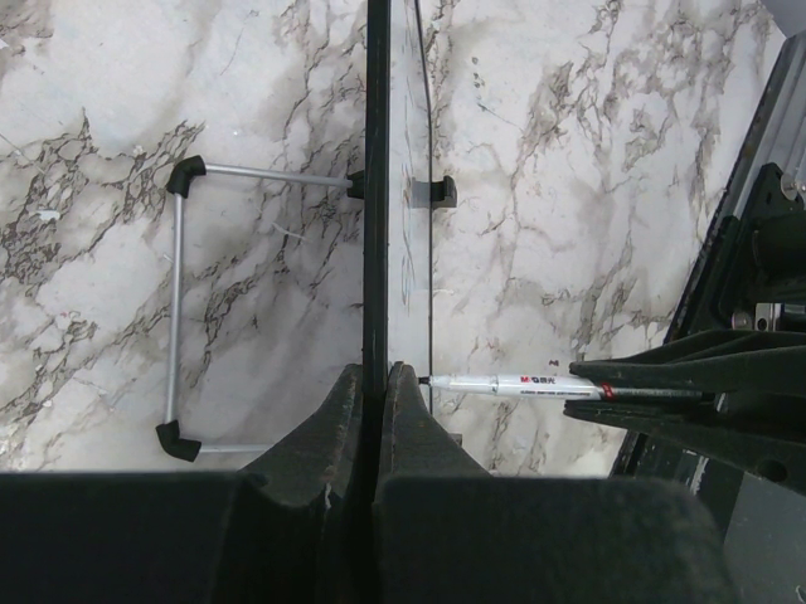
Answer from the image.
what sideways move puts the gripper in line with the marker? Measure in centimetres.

Taken left-right from the claw, the marker is located 6.5 centimeters to the right.

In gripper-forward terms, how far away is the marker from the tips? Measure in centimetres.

The marker lies ahead of the gripper tips, along the gripper axis, by 4.3 centimeters.

